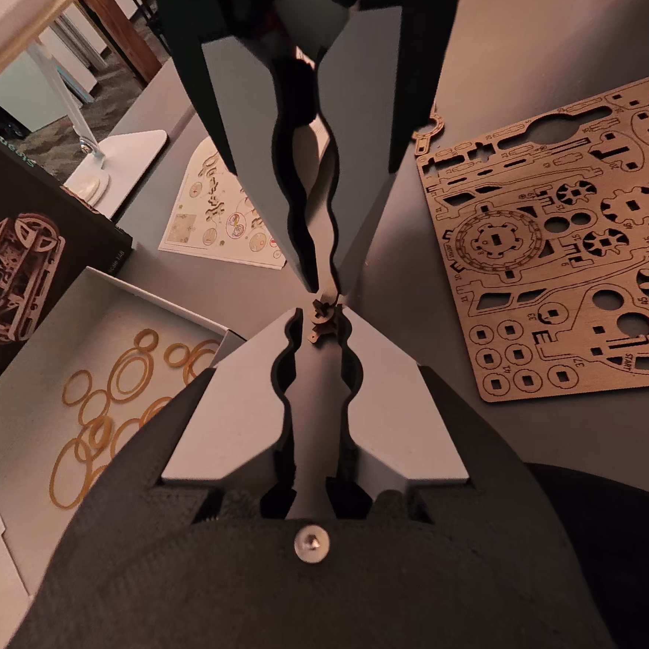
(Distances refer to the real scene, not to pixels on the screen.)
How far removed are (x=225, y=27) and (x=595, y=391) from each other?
185mm

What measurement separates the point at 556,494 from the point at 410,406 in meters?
0.07

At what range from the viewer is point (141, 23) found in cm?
343.2

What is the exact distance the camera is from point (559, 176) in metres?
0.17

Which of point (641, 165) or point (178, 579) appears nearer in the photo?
point (178, 579)

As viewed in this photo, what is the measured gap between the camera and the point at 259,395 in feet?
0.27

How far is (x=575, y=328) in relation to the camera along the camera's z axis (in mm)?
131

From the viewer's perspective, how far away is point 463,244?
0.547 ft

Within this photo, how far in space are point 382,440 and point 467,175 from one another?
18.1 centimetres

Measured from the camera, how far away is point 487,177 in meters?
0.18

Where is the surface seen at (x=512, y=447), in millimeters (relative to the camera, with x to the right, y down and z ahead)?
(77, 51, 121)

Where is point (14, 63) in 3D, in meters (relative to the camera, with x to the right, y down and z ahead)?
(-2.940, -2.467, 2.920)

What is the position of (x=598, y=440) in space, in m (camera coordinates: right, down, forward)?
(0.104, 0.045, 0.112)

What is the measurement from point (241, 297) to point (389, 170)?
137mm

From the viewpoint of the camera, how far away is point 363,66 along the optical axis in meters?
0.09

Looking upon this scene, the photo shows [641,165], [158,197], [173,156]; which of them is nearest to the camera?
[641,165]

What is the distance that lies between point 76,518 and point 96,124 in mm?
3927

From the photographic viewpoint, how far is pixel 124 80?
3066 mm

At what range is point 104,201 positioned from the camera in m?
0.35

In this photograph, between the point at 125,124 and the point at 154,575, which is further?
the point at 125,124

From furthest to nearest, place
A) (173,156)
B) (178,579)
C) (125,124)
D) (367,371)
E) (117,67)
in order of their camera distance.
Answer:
(117,67), (125,124), (173,156), (367,371), (178,579)

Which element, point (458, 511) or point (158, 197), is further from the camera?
point (158, 197)

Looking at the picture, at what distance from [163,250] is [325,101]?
22.1 centimetres
